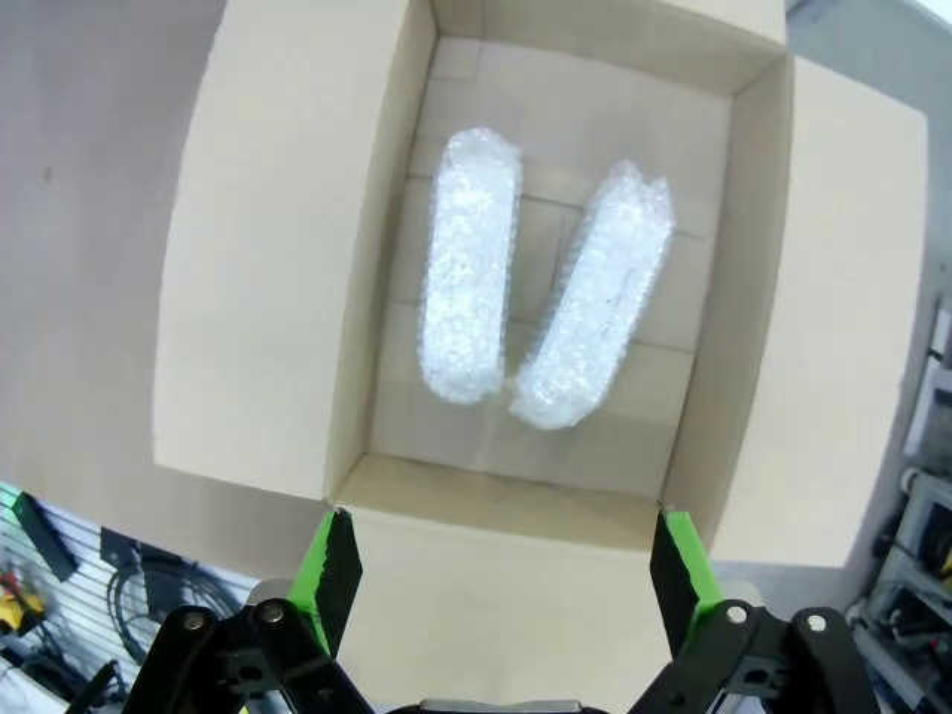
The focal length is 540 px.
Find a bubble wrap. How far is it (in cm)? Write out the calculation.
Position in the image: (563, 380)
Edges: (545, 427), (646, 183)
Size in pixels = sqrt((646 - 545)**2 + (427 - 183)**2) = 264 px
Real size ~ 16.8 cm
Distance = focal length * real size / size in pixels = 540 * 16.8 / 264 = 34.4 cm
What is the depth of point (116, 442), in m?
0.442
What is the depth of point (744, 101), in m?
0.346
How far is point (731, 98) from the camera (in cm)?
36.8
